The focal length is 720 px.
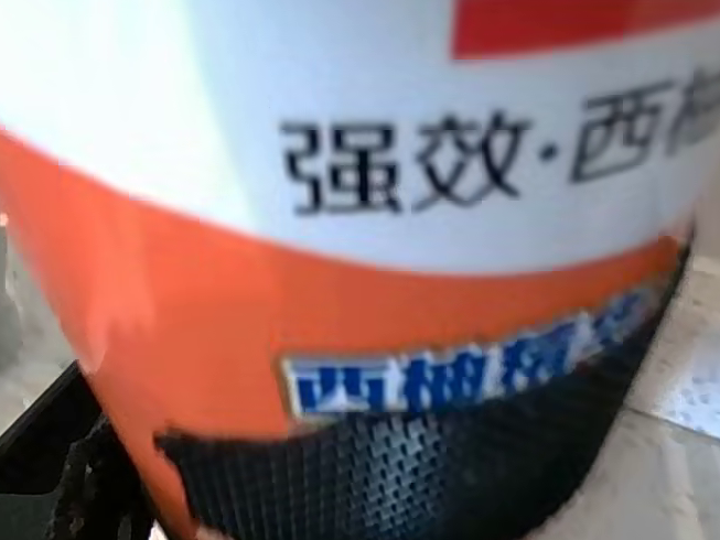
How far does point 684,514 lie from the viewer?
0.532ft

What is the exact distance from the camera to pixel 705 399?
0.597 ft

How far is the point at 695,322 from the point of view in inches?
7.48

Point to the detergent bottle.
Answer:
[324,194]

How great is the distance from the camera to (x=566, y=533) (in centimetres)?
15.9
